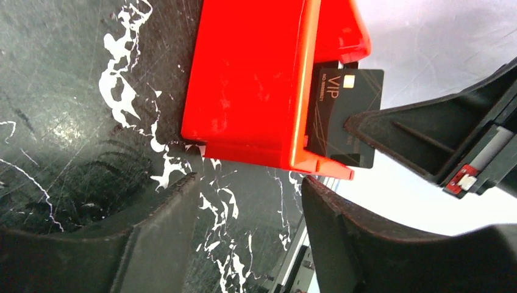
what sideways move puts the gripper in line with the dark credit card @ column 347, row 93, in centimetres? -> right: 8.5 cm
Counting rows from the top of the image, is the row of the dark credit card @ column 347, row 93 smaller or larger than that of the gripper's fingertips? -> smaller
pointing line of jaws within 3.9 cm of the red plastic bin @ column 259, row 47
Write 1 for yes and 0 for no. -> 0
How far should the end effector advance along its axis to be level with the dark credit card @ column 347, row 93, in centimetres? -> 10.5 cm
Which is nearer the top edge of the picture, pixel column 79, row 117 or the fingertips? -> pixel column 79, row 117
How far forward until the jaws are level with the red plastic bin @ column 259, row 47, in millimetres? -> 44 mm
